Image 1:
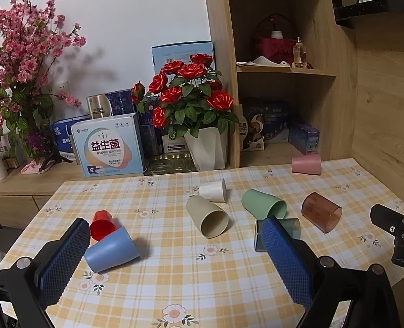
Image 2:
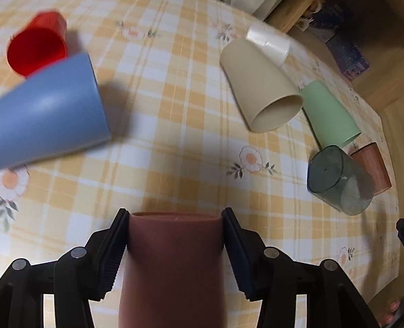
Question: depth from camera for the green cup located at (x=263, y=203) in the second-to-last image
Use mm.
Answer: approx. 470 mm

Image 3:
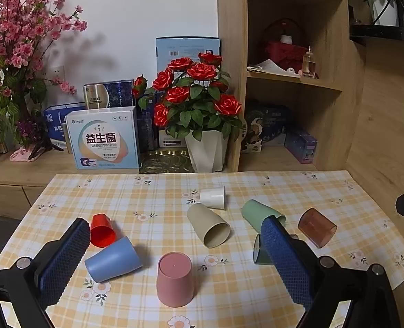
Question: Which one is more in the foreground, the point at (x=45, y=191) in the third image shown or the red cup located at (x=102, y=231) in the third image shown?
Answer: the red cup located at (x=102, y=231) in the third image shown

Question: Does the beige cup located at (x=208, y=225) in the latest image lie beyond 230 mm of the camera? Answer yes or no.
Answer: yes

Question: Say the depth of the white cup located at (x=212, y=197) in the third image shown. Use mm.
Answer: approx. 557 mm

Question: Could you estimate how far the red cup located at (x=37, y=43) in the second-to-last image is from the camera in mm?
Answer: approx. 147 mm

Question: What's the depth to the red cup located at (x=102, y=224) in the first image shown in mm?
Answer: approx. 447 mm

